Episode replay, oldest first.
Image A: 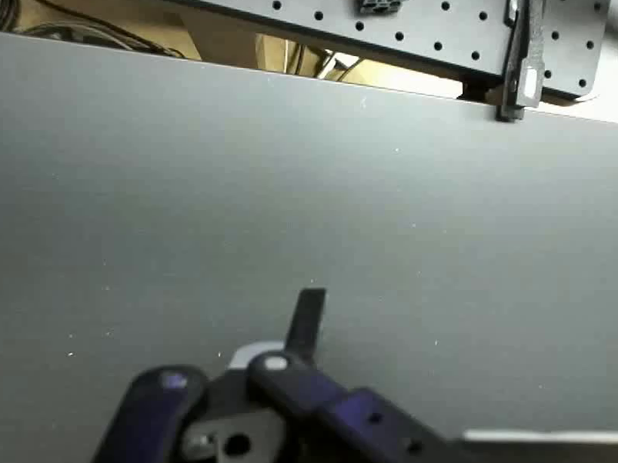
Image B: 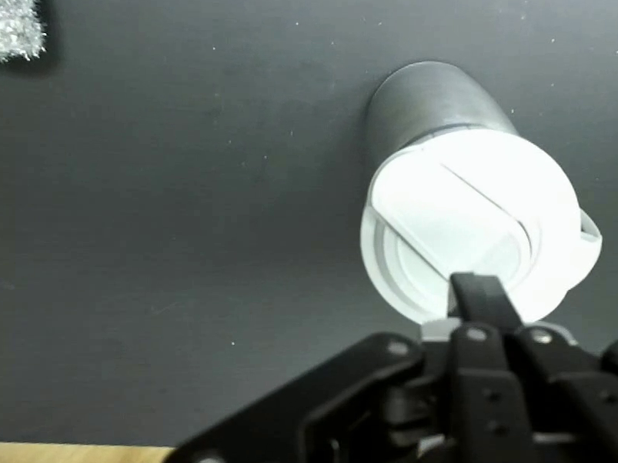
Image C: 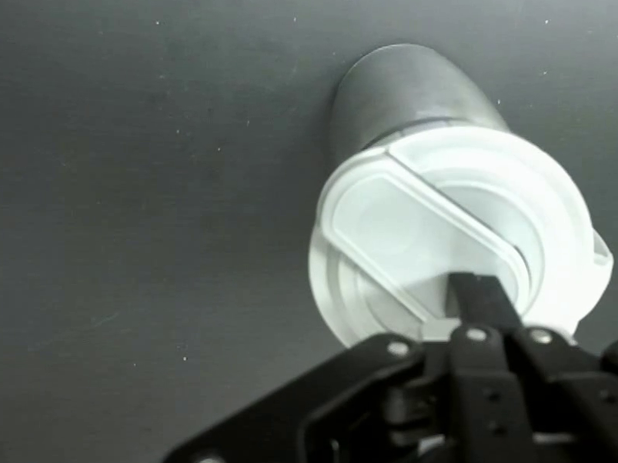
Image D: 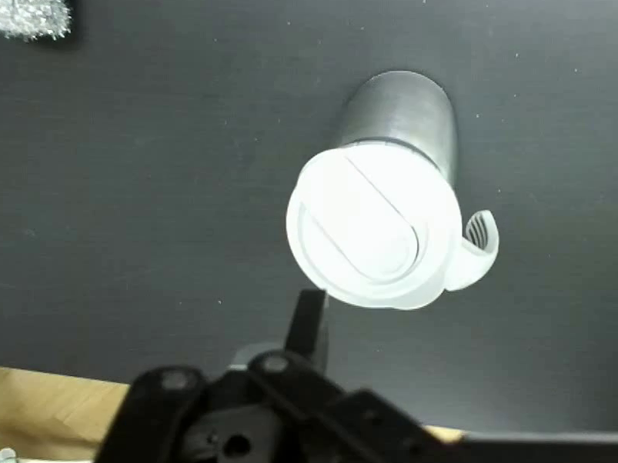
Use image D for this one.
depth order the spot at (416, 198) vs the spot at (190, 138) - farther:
the spot at (190, 138)
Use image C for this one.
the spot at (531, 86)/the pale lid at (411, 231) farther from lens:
the spot at (531, 86)
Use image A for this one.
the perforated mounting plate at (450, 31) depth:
40.7cm
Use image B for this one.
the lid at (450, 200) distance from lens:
20.2cm
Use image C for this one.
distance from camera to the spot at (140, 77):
40.1cm
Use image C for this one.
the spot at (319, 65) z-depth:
38.5cm
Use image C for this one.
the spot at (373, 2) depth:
36.6cm
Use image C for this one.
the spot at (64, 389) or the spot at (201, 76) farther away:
the spot at (64, 389)
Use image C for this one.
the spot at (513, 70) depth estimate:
37.1cm
